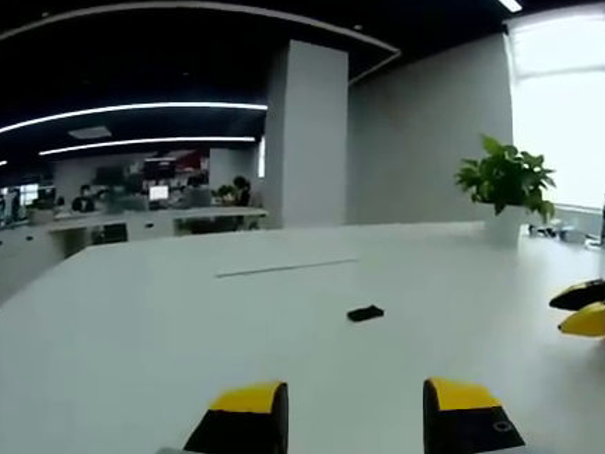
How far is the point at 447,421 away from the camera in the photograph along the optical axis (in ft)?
0.223

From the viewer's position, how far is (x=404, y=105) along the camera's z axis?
318.6 cm

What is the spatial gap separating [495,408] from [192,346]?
0.245 m

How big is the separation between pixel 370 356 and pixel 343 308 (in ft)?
0.383

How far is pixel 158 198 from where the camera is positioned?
13.871 ft

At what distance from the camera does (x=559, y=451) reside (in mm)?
84

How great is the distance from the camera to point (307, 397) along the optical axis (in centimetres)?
17.5

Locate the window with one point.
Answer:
(600,117)

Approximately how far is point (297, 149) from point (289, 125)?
0.284m

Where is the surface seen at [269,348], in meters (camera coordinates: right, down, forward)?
(-0.031, 0.106, 0.247)

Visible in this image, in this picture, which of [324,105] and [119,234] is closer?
[119,234]

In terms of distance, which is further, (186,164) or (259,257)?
(186,164)

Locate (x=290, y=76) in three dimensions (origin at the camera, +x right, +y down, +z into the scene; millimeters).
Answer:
(-182, -1694, 3059)

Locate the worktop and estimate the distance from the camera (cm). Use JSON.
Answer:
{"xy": [139, 342], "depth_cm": 23.9}

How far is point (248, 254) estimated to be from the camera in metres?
0.678

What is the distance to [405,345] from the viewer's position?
0.788ft

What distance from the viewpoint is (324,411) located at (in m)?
0.161

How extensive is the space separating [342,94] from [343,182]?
1.081 m

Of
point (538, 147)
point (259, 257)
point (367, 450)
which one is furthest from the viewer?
point (538, 147)
